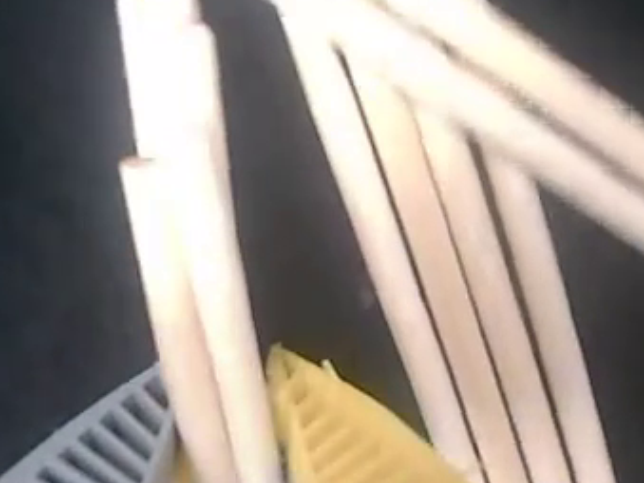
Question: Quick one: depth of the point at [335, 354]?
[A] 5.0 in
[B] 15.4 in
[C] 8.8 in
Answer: A

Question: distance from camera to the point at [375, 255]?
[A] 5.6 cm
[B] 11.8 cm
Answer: B

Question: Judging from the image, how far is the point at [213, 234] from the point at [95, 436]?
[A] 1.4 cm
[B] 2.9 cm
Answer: B

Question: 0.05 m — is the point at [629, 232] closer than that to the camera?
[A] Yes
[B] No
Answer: B

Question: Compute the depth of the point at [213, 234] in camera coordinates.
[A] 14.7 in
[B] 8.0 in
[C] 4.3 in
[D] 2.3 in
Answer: C

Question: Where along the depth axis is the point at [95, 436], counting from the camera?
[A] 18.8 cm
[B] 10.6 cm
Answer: B

